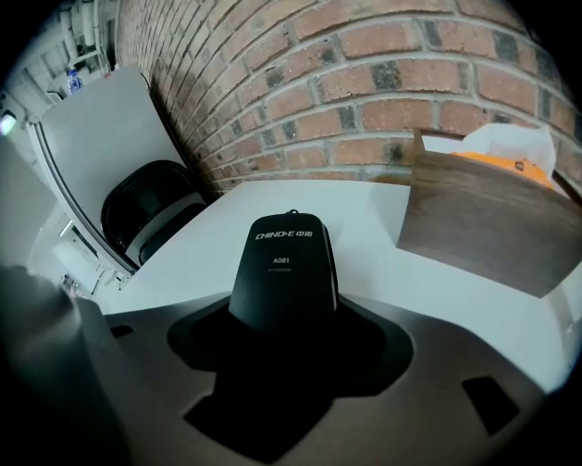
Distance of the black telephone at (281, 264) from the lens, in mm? Looks like 92 millimeters.
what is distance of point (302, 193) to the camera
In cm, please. About 27.9 centimeters.
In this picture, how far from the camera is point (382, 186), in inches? About 8.3 inches.
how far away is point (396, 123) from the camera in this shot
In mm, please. Maybe 145 millimeters.
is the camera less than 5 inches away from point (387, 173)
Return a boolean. false
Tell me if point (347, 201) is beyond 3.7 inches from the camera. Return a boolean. true
